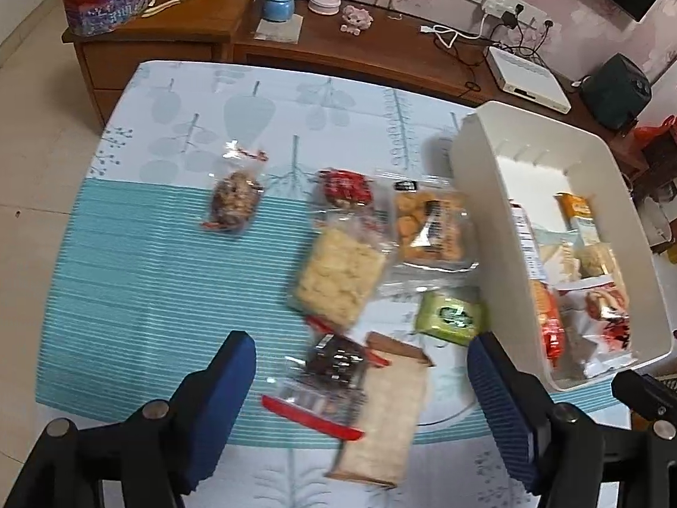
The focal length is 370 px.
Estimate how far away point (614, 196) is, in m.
0.41
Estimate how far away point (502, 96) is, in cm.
107.8
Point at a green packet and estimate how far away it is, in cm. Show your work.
Position in the image: (448, 314)
Endpoints: (444, 341), (456, 296)
Size in pixels = sqrt((456 - 444)^2 + (341 - 296)^2) = 47 px
Real size: about 4.3 cm
Depth = focal length * real size / size in pixels = 370 * 4.3 / 47 = 33.9 cm
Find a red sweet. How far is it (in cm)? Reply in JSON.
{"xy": [344, 189], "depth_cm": 33.7}
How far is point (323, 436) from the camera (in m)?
0.27
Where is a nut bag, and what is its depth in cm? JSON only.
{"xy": [234, 198], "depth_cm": 31.0}
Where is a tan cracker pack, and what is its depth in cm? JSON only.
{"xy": [383, 418], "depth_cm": 27.5}
